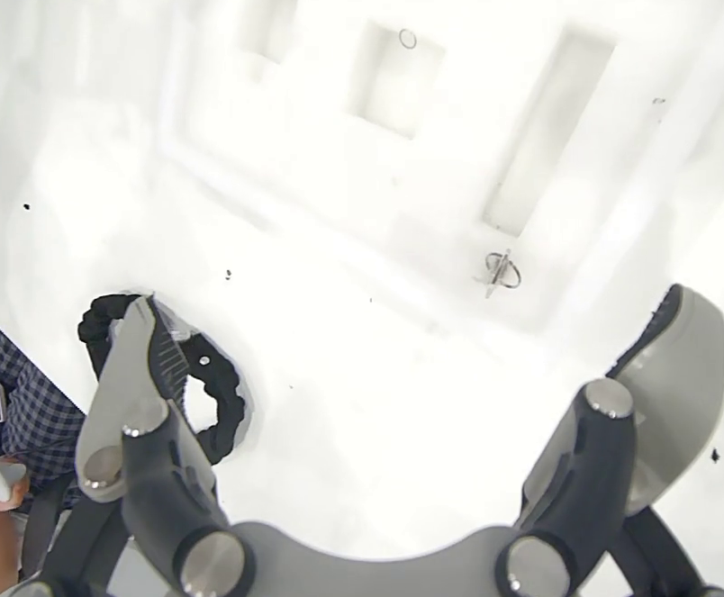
depth to the spot at (305, 378): 34.5 centimetres
depth to the spot at (463, 31): 19.4 centimetres
depth to the spot at (676, 232): 19.3 centimetres
depth to the spot at (230, 111): 27.4 centimetres
depth to the spot at (610, 66): 16.7 centimetres
depth to the spot at (587, 562): 6.1 centimetres
measured distance the spot at (676, 232) to the spot at (305, 378): 26.7 centimetres
distance camera to the spot at (488, 238): 21.3 centimetres
